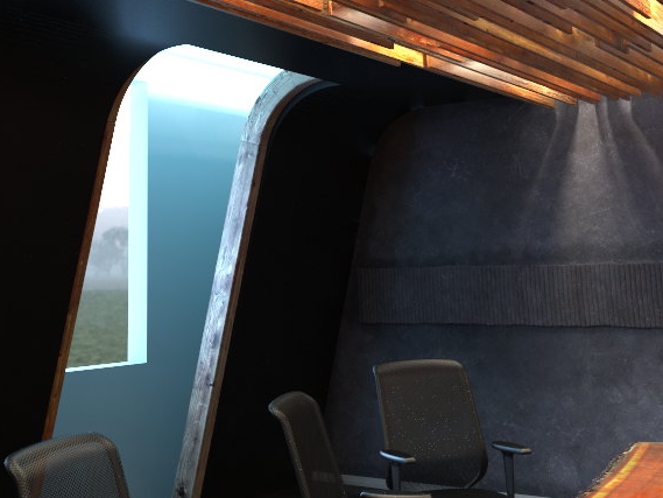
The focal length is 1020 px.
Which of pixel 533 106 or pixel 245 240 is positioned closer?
pixel 245 240

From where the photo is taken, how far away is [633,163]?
7.86 metres

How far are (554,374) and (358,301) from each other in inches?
68.5

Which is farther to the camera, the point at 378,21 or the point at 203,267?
the point at 203,267

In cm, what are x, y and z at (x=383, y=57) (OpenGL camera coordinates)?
(32, 111, -597)

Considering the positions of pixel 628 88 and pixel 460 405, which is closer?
pixel 460 405

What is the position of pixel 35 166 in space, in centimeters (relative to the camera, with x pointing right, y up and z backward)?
(-170, 46, -581)

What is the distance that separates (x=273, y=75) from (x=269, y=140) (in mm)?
2127

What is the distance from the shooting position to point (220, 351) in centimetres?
781

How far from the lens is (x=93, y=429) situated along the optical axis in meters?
7.77

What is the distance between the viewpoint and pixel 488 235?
8.46 m

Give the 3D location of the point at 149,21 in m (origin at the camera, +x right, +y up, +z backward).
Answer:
(-0.96, 1.19, -5.29)

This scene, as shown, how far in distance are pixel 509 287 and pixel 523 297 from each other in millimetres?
130

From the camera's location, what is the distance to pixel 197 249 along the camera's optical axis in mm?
8849

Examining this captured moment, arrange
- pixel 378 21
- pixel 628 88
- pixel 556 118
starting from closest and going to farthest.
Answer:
pixel 378 21
pixel 628 88
pixel 556 118

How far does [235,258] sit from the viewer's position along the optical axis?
773 cm

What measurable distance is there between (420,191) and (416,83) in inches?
58.6

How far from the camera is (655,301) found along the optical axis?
7794 mm

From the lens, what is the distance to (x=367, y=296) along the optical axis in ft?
29.6

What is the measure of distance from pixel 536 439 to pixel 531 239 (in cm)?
146

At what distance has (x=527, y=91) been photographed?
752 cm

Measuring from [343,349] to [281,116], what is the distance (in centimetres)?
241

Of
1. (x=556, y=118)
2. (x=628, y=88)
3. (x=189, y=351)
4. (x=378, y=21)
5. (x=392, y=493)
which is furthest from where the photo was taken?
(x=189, y=351)
